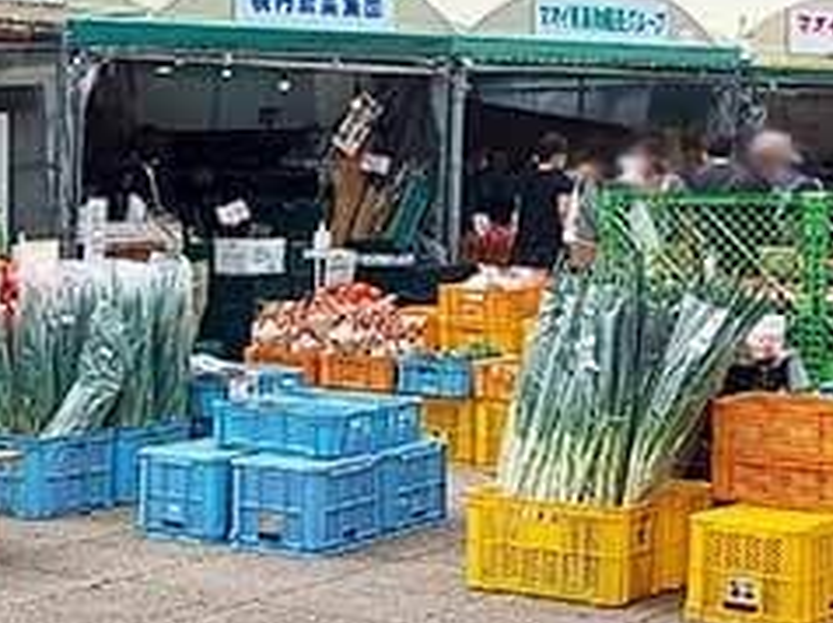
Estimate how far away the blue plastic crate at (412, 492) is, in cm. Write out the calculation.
Edge pixels: (412, 442), (412, 530)
Actual size ≈ 37.0 cm
Size in the image = 530 - 442 = 88 px
Focal length ≈ 2260 px
Distance = focal length * actual size / size in the image = 2260 * 37.0 / 88 = 950.2 cm
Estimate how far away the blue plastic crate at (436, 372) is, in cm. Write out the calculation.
Edge pixels: (396, 373), (474, 377)
Actual size ≈ 38.3 cm
Size in the image = sqrt((474 - 396)^2 + (377 - 373)^2) = 78 px
Distance = focal length * actual size / size in the image = 2260 * 38.3 / 78 = 1109.7 cm
